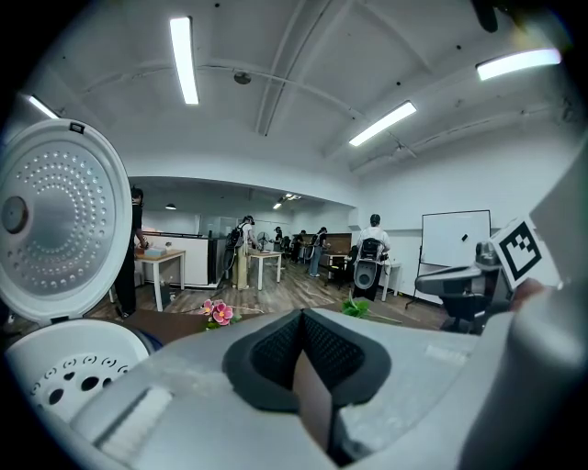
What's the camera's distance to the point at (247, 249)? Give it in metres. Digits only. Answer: 2.61
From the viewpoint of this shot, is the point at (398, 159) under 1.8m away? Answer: No.
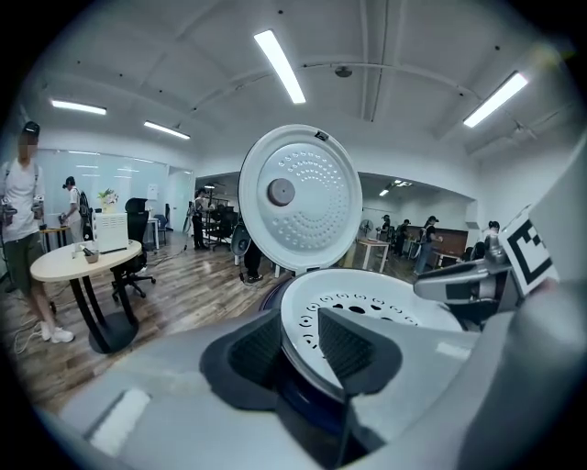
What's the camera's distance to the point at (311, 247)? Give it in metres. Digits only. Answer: 0.26
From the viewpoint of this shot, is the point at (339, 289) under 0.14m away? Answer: No.
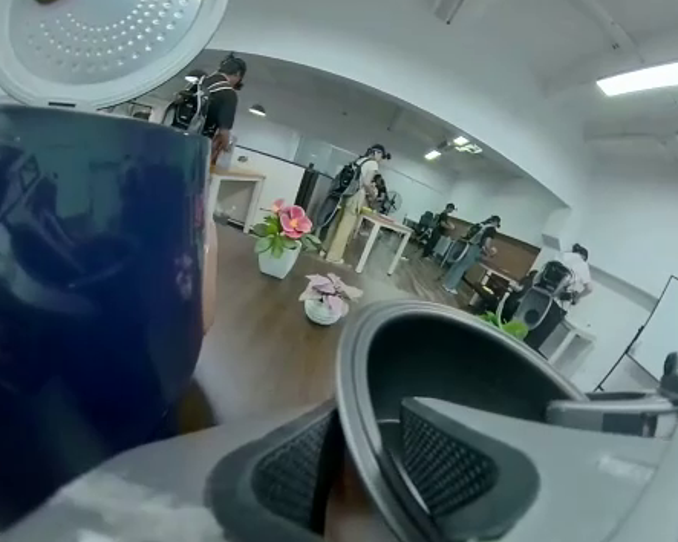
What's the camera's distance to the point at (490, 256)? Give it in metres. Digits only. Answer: 3.89
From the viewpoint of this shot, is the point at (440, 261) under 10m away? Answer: Yes.
